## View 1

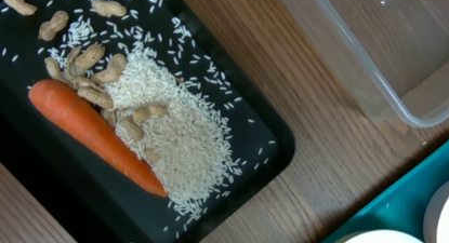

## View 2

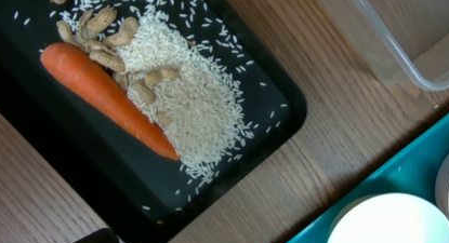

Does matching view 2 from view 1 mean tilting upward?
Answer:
no
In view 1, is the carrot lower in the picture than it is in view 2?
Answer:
yes
